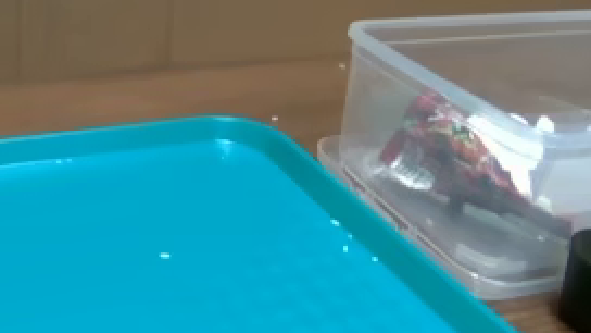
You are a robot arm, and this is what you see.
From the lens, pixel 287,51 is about seventy-four centimetres away.
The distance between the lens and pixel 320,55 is seventy-six centimetres.
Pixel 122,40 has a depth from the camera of sixty-three centimetres.
